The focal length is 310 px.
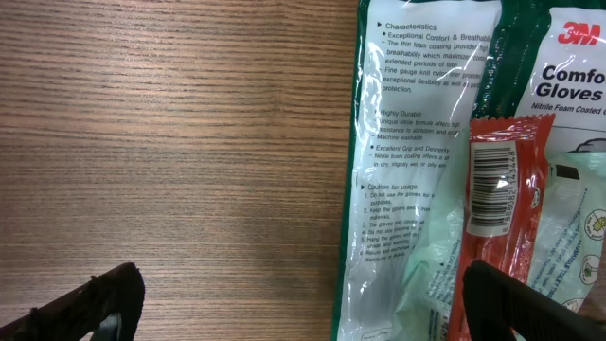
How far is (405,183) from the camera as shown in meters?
0.139

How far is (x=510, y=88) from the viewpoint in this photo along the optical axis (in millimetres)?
129

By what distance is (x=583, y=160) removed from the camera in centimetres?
12.8

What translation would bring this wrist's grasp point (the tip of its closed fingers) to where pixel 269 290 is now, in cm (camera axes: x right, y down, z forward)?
(-1.8, 3.1, 7.1)

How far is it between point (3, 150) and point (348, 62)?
16.4 centimetres

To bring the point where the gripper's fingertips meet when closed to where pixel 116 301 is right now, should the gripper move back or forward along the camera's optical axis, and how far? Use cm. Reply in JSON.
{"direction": "back", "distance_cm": 1.8}

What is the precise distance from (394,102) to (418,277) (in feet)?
0.258

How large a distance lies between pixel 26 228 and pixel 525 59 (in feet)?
0.796

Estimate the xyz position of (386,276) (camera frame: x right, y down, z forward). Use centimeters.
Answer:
(4.0, 5.0, 14.8)

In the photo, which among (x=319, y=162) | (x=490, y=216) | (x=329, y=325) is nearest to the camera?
(x=490, y=216)

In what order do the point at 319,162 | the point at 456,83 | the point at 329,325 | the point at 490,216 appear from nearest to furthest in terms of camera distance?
1. the point at 490,216
2. the point at 456,83
3. the point at 319,162
4. the point at 329,325

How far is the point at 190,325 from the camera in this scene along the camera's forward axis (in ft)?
0.559

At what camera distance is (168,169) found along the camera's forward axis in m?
0.147

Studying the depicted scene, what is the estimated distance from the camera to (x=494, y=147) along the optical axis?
0.323 ft

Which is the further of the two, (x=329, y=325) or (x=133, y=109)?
(x=329, y=325)

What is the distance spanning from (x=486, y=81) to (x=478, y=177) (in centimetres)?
5.2

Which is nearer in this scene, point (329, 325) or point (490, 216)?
point (490, 216)

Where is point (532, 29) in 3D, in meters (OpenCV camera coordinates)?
(0.091, -0.056, 0.121)

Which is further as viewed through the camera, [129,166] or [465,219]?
[129,166]

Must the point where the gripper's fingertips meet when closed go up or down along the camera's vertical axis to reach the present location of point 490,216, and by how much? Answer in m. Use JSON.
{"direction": "up", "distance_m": 0.019}

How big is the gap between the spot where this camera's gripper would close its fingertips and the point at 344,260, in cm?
5.6

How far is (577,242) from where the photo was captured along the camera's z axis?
12.3cm

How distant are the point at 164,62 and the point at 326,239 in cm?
11.3

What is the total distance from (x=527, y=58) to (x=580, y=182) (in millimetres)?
53

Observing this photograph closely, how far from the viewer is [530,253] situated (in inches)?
4.36

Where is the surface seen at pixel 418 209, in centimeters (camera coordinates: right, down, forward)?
(5.3, 1.8, 14.3)

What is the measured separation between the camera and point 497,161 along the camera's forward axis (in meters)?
0.098
